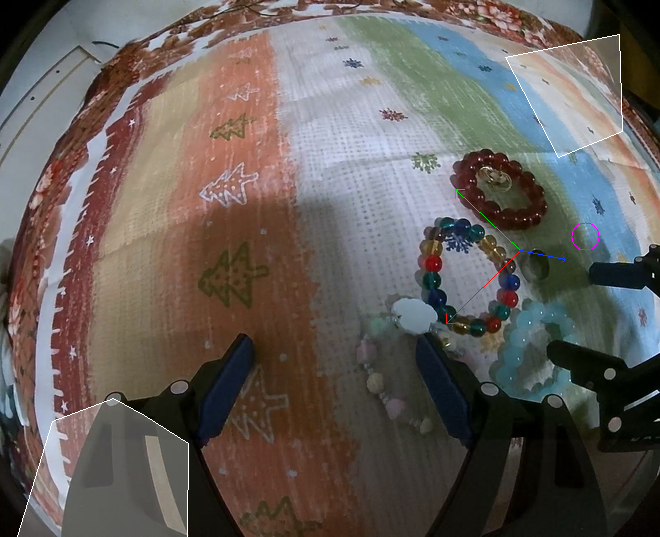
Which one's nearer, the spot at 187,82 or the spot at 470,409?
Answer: the spot at 470,409
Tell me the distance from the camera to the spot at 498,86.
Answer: ~19.5 cm
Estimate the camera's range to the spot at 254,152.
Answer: ~16.3 cm
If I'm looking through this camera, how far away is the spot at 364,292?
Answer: ~12.4 cm
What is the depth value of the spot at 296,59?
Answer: ~22.1 cm
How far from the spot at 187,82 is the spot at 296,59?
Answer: ~15.8 cm
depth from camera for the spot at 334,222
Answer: ~13.9 cm
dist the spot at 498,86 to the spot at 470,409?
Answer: ~33.9 cm
